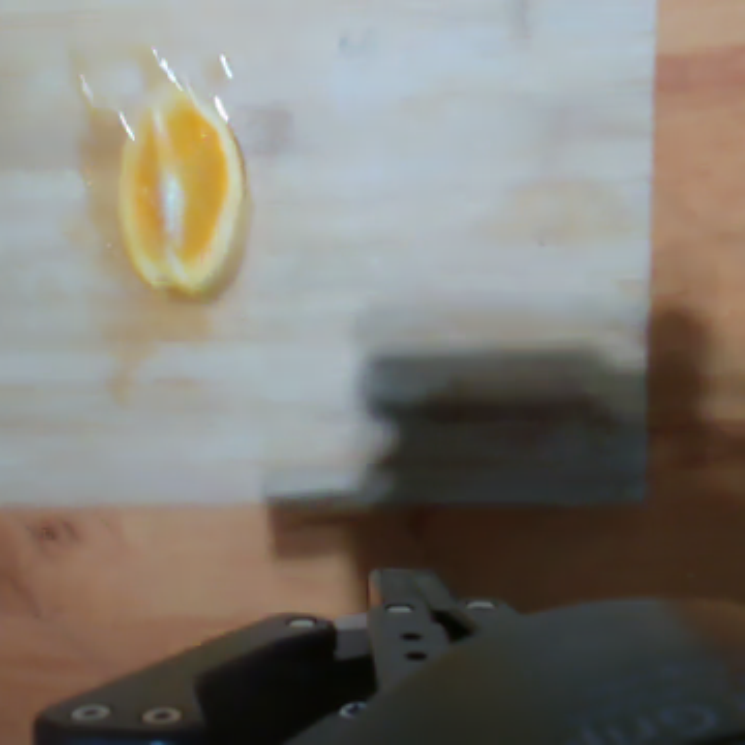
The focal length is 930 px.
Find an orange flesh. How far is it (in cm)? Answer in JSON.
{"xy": [189, 158], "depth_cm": 36.8}
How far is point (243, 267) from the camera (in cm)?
40.5
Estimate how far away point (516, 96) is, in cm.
37.8
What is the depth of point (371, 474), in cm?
42.0
